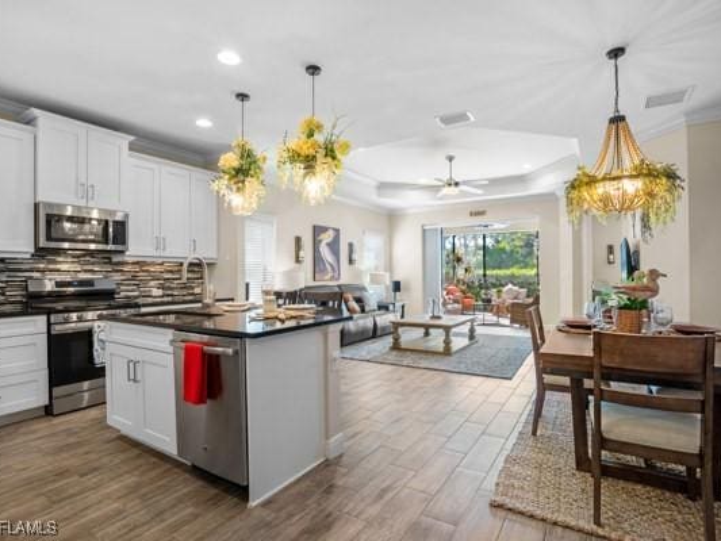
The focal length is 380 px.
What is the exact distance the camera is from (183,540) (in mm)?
1873

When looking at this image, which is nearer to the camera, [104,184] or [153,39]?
[153,39]

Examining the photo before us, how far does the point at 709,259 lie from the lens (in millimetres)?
3868

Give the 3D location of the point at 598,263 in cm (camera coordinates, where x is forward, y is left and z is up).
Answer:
(752, -480, 15)

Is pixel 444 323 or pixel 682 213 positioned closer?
pixel 682 213

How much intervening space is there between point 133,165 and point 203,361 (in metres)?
3.36

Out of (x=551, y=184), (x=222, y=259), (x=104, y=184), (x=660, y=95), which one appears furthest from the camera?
(x=551, y=184)

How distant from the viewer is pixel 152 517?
6.78 feet

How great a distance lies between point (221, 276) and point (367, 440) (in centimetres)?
355

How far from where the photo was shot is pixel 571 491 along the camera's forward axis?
2138 mm

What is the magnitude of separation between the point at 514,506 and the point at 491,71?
309 centimetres

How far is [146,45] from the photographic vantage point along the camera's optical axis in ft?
9.17

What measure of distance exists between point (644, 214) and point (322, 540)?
11.4ft

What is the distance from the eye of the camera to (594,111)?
3902 mm

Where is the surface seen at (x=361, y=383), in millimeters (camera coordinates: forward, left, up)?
(4354, -23, -1284)

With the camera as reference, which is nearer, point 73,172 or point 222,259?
point 73,172

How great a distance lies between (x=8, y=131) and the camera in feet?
11.8

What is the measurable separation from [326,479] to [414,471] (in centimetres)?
56

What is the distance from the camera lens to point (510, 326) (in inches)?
345

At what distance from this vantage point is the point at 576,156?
6.17 m

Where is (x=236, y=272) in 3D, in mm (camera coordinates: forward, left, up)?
(5518, 1760, -28)

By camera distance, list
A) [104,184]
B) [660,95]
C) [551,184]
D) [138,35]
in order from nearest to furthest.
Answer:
[138,35], [660,95], [104,184], [551,184]

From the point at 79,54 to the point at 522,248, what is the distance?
1064 centimetres
